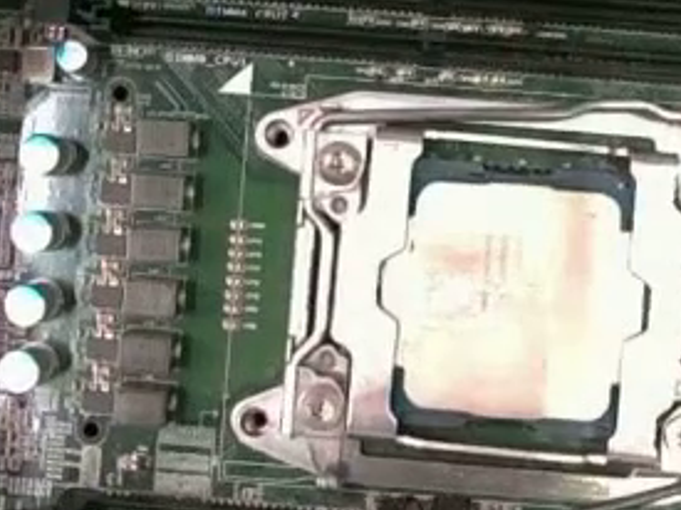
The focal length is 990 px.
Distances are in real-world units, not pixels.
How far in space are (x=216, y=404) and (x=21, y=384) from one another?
0.122 feet

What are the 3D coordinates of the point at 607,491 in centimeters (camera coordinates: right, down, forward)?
(5.1, 4.5, 19.2)

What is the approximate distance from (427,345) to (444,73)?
53 millimetres

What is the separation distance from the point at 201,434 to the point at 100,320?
30 mm

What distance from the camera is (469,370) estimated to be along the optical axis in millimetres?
188

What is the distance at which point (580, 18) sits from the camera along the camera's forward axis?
0.620ft

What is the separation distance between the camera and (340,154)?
18.9 centimetres

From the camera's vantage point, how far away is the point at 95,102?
19.5 cm

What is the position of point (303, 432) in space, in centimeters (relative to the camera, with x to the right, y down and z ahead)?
(-0.7, 3.4, 19.3)

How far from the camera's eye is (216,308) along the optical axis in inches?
7.73

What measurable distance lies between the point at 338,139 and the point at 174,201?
3.3 cm

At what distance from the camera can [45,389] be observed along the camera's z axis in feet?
0.652

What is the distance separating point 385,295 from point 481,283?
0.018m

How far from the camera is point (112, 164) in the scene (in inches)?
7.70

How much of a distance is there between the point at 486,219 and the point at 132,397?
0.075m

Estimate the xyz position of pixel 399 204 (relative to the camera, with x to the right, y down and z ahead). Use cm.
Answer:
(1.1, -1.0, 18.7)

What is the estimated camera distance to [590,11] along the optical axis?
18.8cm

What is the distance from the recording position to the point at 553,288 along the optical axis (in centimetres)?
18.6
